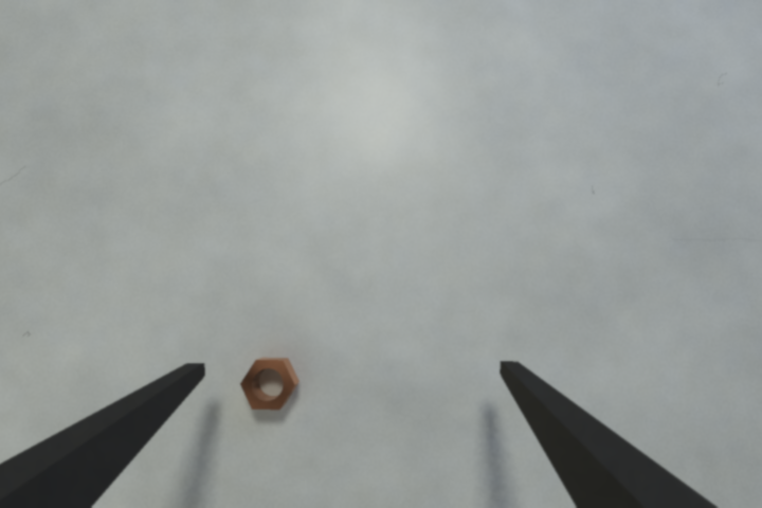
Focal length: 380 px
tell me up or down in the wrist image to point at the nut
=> Down
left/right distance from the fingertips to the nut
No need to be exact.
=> Left by 3 centimetres
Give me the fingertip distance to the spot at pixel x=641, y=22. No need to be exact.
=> ~19 centimetres
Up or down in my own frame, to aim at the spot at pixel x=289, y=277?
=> Up
